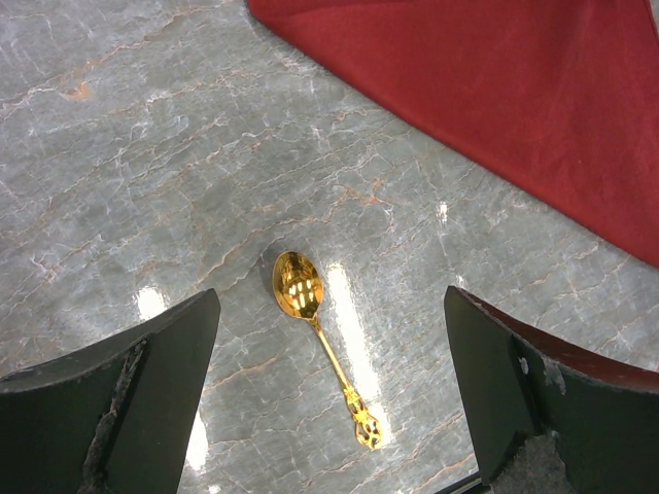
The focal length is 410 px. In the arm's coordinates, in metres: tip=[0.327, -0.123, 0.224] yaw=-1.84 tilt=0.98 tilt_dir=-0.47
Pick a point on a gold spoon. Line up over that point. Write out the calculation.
Gold spoon: at (296, 280)
Where the gripper would land: (267, 287)
Offset right in the image ~ 0.019 m
Offset up in the image ~ 0.006 m
Image right, in the arm's axes = (cos(yaw), sin(yaw)) = (cos(-1.84), sin(-1.84)) = (-0.266, -0.964)
Image up, in the arm's axes = (-sin(yaw), cos(yaw)) = (0.964, -0.266)
Move = offset right * image right + offset up * image up = 0.019 * (-0.266, -0.964) + 0.006 * (0.964, -0.266) = (0.001, -0.020) m
Target = tip + move = (0.327, -0.123) + (0.001, -0.020) = (0.328, -0.143) m
Length of the move = sqrt(0.001**2 + (-0.020)**2) = 0.02002 m
Already lined up (within 0.02 m)? 0.02002 >= 0.02, so no
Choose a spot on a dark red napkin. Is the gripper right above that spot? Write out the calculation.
Dark red napkin: at (539, 87)
Where the gripper would land: (267, 287)
Offset right in the image ~ 0.295 m
Offset up in the image ~ 0.215 m
Image right, in the arm's axes = (cos(yaw), sin(yaw)) = (cos(-1.84), sin(-1.84)) = (-0.266, -0.964)
Image up, in the arm's axes = (-sin(yaw), cos(yaw)) = (0.964, -0.266)
Move = offset right * image right + offset up * image up = 0.295 * (-0.266, -0.964) + 0.215 * (0.964, -0.266) = (0.129, -0.342) m
Target = tip + move = (0.327, -0.123) + (0.129, -0.342) = (0.456, -0.465) m
Length of the move = sqrt(0.129**2 + (-0.342)**2) = 0.366 m
Lined up (within 0.02 m)? 0.366 >= 0.02, so no
